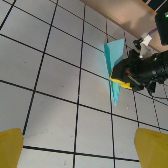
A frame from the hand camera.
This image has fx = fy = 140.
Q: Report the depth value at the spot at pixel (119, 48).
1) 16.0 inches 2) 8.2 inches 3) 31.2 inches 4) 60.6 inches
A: 1)
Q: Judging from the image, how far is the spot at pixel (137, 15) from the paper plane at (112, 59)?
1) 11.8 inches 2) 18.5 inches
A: 1)
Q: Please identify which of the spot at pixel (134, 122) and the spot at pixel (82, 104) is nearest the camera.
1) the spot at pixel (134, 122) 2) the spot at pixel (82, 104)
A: 2)
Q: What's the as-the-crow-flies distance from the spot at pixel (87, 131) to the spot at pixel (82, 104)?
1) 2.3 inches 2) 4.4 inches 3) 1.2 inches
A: 1)
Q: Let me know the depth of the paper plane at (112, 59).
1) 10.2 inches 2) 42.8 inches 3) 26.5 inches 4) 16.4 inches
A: 4)
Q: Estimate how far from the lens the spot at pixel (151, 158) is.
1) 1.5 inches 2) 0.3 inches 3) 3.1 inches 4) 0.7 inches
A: 3)
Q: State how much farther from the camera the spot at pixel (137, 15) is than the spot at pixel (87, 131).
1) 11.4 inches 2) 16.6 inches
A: 1)
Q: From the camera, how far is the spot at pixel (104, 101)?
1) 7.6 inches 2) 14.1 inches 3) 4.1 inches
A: 2)
